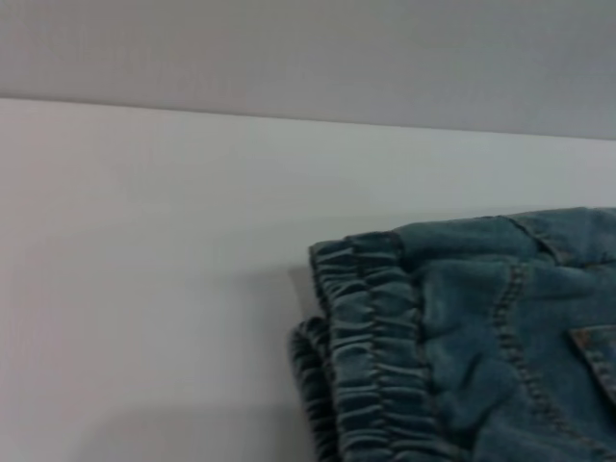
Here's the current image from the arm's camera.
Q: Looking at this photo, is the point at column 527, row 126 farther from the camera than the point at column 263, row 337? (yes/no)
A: yes
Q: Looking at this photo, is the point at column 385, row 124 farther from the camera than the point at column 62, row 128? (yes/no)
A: yes
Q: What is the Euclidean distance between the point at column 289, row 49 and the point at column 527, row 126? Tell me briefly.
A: Straight line: 18.7 centimeters.
